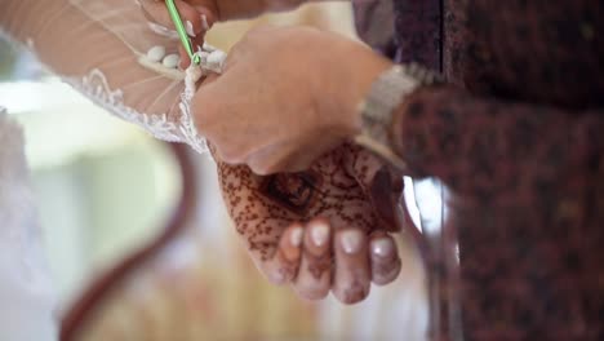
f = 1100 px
Q1. Along the viewing direction, how far away is the silver wristwatch?
A1. 22.1 in

Q2. Let me know the depth of the surface at x=275, y=111.
A2. 24.4 in

Q3. In this picture, how far from the camera is the surface at x=261, y=145?
A3. 25.2 in

Q4. Is the surface at x=498, y=43 more distant from the camera than 10 in? Reply YES or NO.
A4. YES

